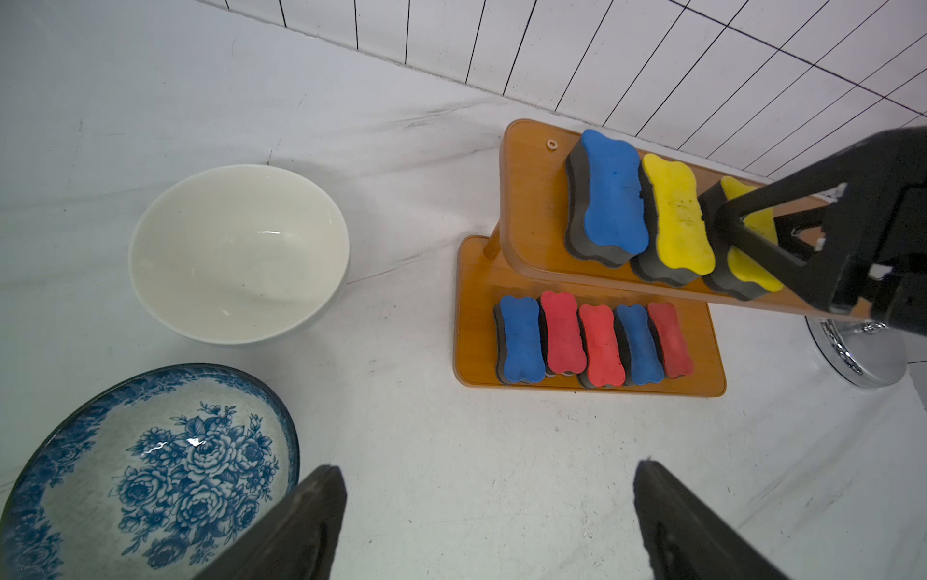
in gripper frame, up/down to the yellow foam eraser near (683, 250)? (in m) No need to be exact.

0.03 metres up.

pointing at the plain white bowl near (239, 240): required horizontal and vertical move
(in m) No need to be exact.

0.19 metres left, 0.01 metres up.

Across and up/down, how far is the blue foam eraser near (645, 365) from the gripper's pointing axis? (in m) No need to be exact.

0.15 metres right, 0.10 metres down.

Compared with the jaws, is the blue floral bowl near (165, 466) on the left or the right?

Left.

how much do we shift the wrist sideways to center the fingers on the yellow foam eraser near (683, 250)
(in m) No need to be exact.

0.11 metres right.

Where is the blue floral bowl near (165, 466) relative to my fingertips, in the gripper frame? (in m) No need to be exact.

0.19 metres left, 0.09 metres down, 0.07 metres forward.

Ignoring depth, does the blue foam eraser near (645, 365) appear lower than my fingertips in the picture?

No.

